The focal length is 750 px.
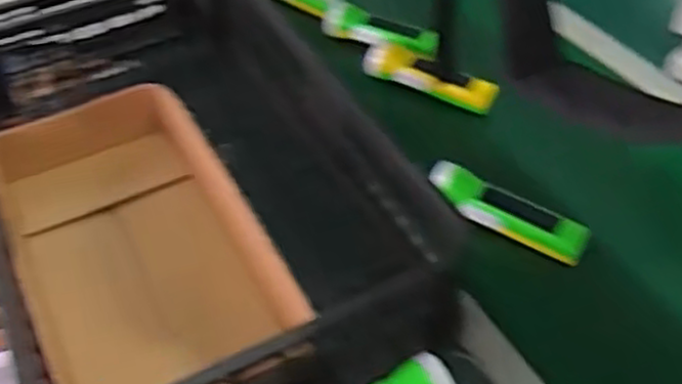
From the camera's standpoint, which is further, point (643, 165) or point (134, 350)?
point (643, 165)

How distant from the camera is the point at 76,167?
90.8 centimetres

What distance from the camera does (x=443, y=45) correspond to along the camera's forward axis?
1011mm

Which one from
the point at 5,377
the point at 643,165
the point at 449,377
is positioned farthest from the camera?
the point at 643,165

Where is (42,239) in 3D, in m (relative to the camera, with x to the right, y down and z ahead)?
(-0.341, 0.054, 0.847)

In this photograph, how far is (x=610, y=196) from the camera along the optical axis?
99.4cm

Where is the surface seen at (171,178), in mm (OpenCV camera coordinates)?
(-205, -17, 900)

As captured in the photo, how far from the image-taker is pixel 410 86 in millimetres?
1046

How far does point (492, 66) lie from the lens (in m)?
0.990

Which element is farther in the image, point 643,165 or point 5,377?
point 643,165

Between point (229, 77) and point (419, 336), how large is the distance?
0.471 meters

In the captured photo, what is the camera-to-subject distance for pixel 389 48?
1044 millimetres

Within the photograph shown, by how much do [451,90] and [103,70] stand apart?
0.494m

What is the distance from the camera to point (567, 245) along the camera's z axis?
83.8 cm

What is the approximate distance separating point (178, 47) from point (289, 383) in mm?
570

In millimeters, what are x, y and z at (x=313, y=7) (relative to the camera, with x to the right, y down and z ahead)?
(-43, -288, 1153)

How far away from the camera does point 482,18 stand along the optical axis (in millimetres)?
972

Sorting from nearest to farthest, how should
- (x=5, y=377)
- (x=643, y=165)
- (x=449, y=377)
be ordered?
(x=449, y=377)
(x=5, y=377)
(x=643, y=165)

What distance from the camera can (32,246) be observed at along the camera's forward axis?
2.760 feet

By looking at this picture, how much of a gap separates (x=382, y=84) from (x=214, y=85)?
0.237 metres

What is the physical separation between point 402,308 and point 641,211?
1.429 ft

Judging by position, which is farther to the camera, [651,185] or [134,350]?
[651,185]

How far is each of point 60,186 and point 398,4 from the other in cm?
63.7
